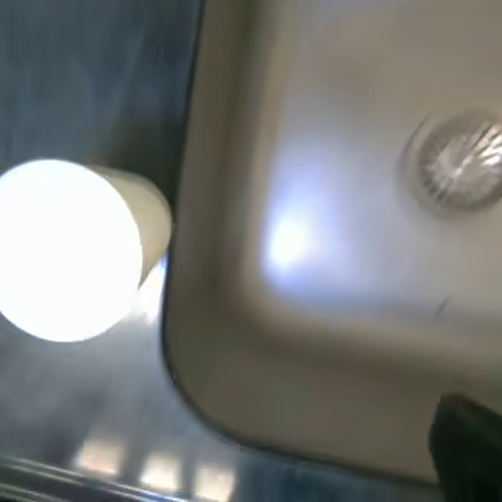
[request] If the robot finishes with the round drain and moves on to the white cup, is its sideways motion in the image to the right or left?
[reply] left
[request] If the photo were rotated 90 degrees counterclockwise, would the round drain appear below or above the white cup?
[reply] above
